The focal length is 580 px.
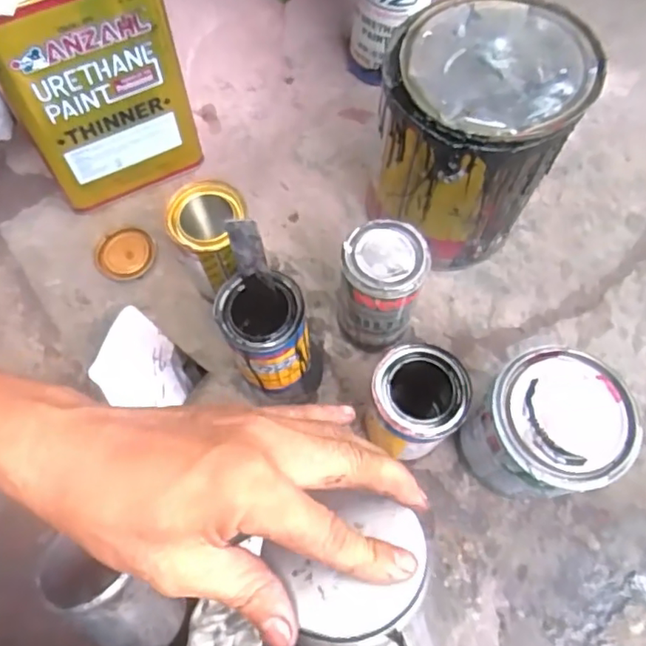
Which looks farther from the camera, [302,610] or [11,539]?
[11,539]

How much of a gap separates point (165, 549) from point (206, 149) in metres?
0.551

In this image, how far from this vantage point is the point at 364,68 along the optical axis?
0.684 metres

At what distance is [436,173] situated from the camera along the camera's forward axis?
0.471m

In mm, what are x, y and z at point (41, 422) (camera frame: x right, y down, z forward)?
(-119, 42, 241)

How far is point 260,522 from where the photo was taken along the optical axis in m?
0.231

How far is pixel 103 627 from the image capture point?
410 millimetres

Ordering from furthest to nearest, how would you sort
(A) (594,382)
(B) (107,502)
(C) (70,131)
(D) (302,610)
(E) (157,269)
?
1. (E) (157,269)
2. (C) (70,131)
3. (A) (594,382)
4. (D) (302,610)
5. (B) (107,502)

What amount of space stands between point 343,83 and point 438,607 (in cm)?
57.9

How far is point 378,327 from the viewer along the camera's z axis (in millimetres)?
527

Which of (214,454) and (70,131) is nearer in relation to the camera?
(214,454)

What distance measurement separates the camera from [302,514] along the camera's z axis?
0.235 metres

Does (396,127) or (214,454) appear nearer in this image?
(214,454)

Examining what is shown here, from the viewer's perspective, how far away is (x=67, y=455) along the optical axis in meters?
0.235

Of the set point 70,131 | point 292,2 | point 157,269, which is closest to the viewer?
point 70,131

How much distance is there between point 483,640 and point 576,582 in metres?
0.095

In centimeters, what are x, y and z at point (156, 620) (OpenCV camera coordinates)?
(-12.3, 21.9, 43.1)

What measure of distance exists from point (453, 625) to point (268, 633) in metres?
0.303

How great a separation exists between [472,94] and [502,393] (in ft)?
0.766

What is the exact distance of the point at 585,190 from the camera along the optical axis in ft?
2.143

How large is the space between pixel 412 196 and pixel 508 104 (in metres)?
0.110

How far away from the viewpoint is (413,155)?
47.3 cm

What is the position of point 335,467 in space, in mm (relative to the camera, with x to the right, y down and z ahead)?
(6, 66, 268)
